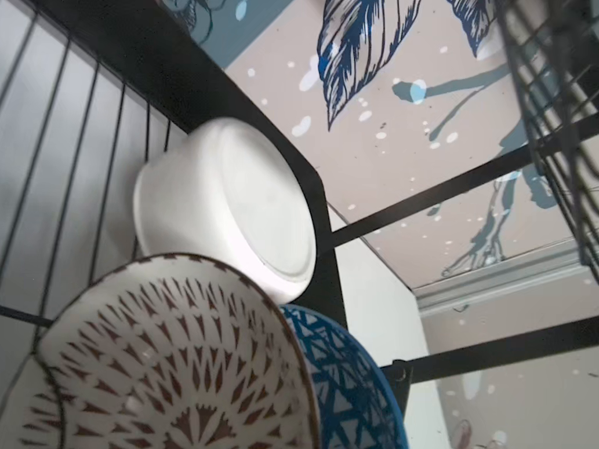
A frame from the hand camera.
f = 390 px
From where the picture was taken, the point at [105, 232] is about eighteen centimetres away.
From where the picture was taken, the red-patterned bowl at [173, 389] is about fourteen centimetres away.
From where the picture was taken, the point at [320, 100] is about forty-six centimetres away.
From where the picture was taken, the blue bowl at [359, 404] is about fifteen centimetres away.
